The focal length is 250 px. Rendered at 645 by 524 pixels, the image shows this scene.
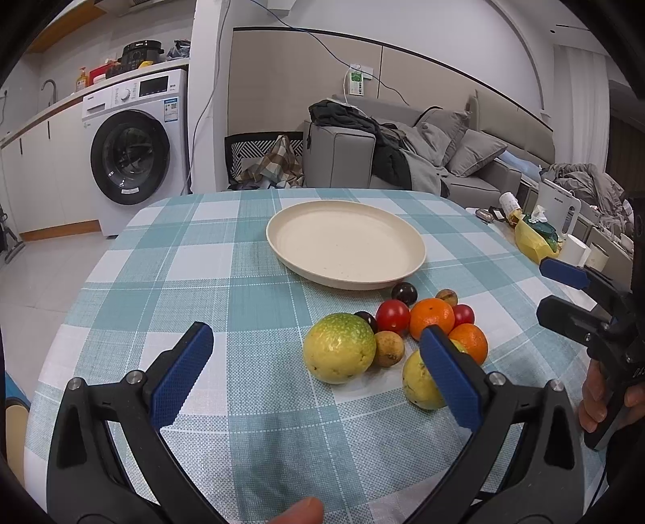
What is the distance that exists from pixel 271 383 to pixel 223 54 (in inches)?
54.67

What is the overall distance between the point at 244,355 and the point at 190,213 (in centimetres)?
29.3

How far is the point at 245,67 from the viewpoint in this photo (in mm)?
1192

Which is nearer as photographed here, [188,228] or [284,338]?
[284,338]

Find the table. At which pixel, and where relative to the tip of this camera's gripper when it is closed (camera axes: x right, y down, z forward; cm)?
(202, 258), offset (-13.6, -2.8, 14.6)

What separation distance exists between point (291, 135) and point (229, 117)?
43.7cm

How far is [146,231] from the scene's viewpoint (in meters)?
0.32

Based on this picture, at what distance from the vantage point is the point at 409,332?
205 millimetres

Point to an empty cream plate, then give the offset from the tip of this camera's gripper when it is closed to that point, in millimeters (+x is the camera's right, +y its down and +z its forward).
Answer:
(347, 252), offset (39, -35, 173)

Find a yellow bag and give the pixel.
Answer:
(532, 242)

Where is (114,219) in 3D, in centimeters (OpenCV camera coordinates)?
(-107.7, -18.0, 99.2)

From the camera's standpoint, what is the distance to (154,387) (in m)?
0.06

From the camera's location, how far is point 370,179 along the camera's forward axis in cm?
103.5

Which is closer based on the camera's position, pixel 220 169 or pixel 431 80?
pixel 220 169

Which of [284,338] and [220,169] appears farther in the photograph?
[220,169]

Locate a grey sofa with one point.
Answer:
(341, 156)

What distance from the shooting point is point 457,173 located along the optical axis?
1.27 meters

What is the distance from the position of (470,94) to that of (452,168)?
38.38 inches

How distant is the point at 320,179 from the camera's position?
1154mm

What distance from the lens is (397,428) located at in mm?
130

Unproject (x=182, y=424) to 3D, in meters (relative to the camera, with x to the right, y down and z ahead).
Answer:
(-0.089, 0.115, 0.118)
